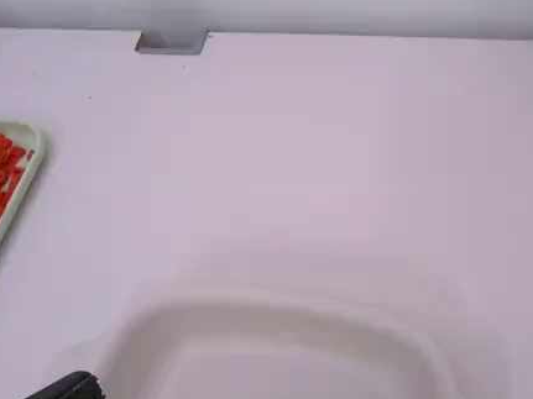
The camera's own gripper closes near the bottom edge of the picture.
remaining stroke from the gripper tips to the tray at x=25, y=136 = 30.8 cm
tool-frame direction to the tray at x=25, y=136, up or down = down
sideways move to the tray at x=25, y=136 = 24.9 cm left
